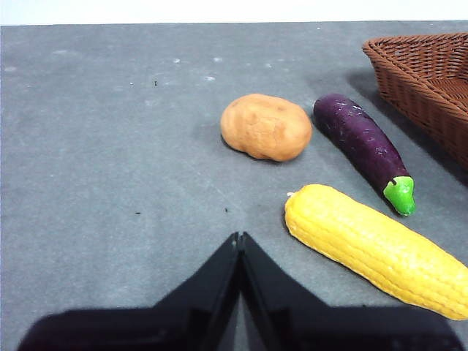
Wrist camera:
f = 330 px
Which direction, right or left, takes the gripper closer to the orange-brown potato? Right.
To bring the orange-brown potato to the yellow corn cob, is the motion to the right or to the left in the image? Right.
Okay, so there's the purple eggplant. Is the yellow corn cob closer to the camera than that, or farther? Closer.
